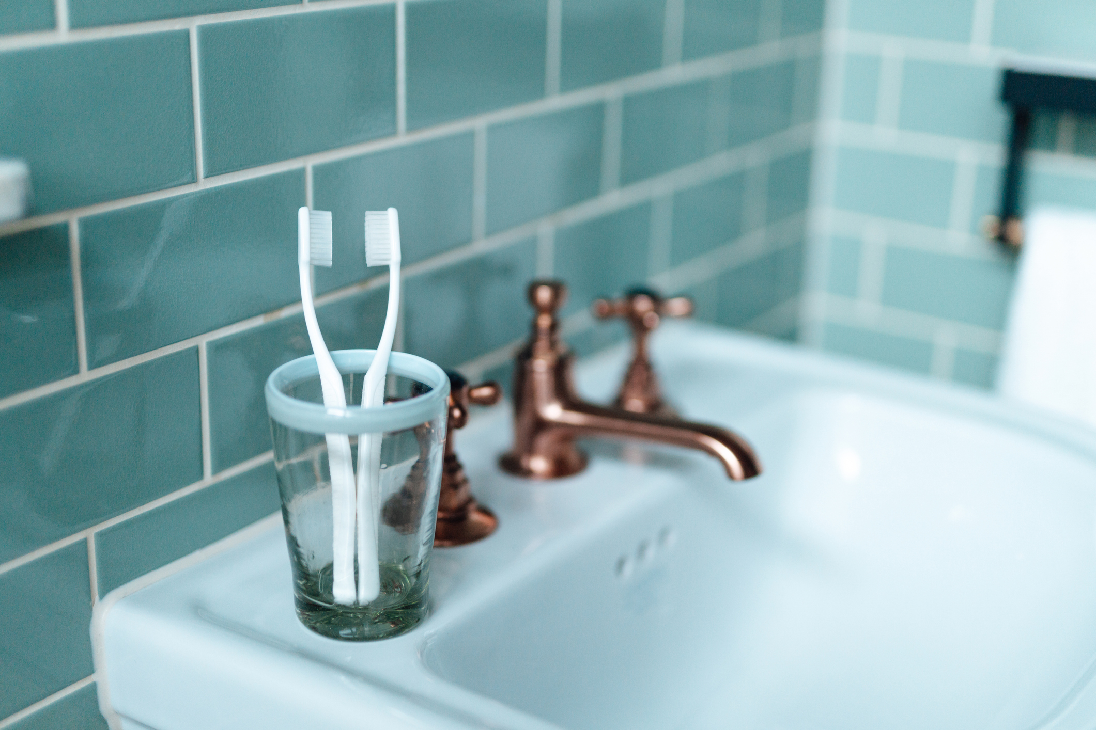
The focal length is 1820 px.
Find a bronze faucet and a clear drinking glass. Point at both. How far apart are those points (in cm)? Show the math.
Bronze faucet: pixel (585, 419), depth ~ 103.6 cm
Clear drinking glass: pixel (396, 497), depth ~ 83.1 cm
Gap across the image ~ 9.5 cm
Depth gap = 103.6 - 83.1 = 20.5 cm
Distance = sqrt(gap across the image**2 + depth gap**2) = sqrt(9.5**2 + 20.5**2) = 22.6 cm
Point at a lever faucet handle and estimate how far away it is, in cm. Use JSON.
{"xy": [454, 477], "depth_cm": 96.5}
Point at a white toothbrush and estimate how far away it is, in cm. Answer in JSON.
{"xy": [333, 397], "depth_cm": 83.6}
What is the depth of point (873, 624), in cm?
107.6
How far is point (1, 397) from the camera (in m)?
0.805
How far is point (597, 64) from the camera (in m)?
1.126
